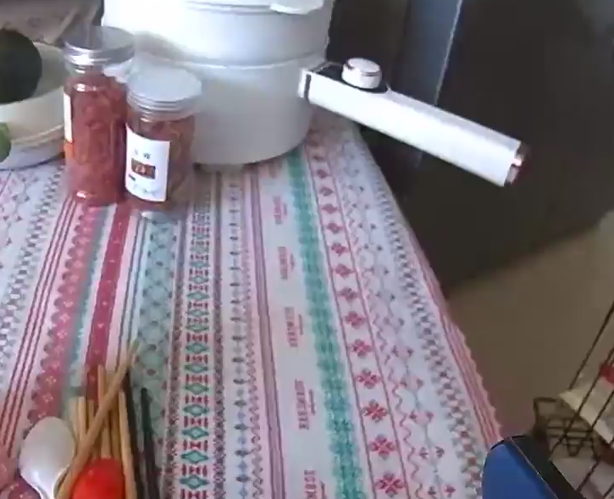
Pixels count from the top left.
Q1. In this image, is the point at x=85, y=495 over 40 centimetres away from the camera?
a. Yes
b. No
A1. b.

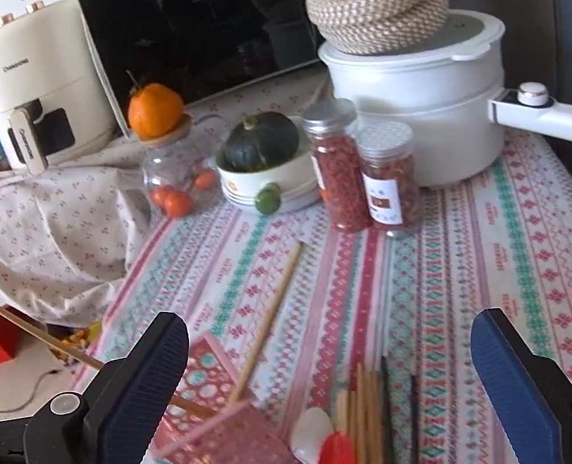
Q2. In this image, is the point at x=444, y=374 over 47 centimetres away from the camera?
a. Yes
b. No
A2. b.

